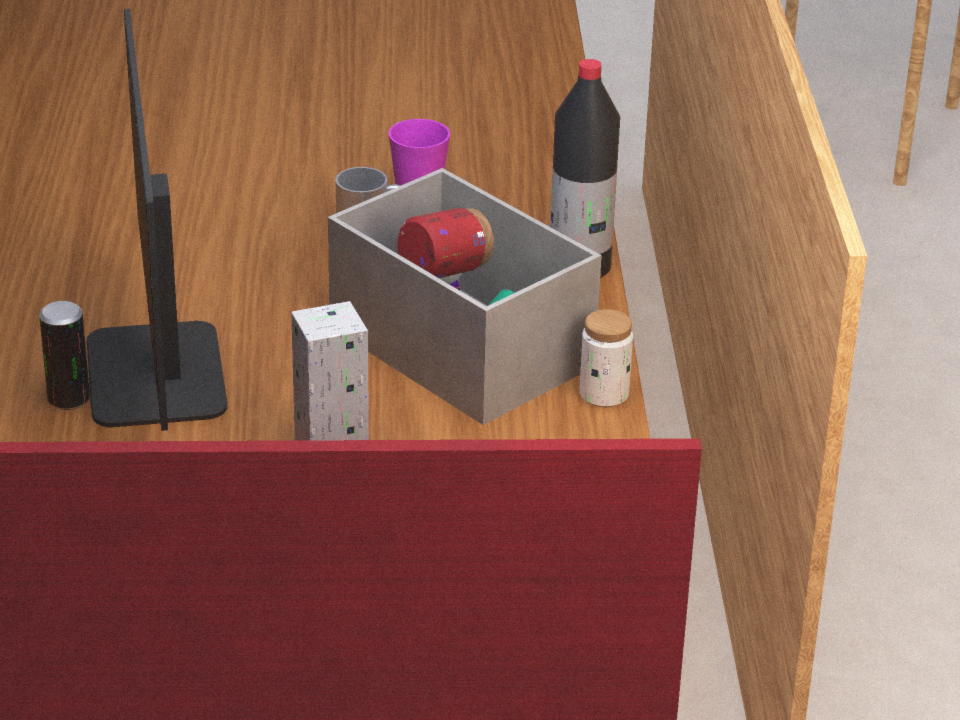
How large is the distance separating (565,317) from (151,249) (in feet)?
1.938

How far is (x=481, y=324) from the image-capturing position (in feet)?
9.397

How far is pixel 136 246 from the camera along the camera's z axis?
10.775 ft

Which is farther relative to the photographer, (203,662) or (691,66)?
(691,66)

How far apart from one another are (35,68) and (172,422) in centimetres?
102.3

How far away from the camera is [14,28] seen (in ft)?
12.644

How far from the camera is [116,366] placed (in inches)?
118.69

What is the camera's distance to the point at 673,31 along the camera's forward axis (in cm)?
423.6

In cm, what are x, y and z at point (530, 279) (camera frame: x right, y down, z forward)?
(6.6, -10.6, 307.7)

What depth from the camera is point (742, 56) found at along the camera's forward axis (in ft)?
11.295

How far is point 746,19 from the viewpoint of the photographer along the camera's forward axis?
3.404m

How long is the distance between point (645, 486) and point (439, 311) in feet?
1.542

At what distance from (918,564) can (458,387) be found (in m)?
1.116

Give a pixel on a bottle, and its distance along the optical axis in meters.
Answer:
(586,164), 3.131 meters

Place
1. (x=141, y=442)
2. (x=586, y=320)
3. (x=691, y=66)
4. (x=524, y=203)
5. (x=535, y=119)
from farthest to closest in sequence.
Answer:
(x=691, y=66)
(x=535, y=119)
(x=524, y=203)
(x=586, y=320)
(x=141, y=442)

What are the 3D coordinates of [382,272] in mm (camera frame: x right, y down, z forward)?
(-124, -112, 2981)

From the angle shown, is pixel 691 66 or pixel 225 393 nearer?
pixel 225 393

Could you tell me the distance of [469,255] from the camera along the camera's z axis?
2999 mm
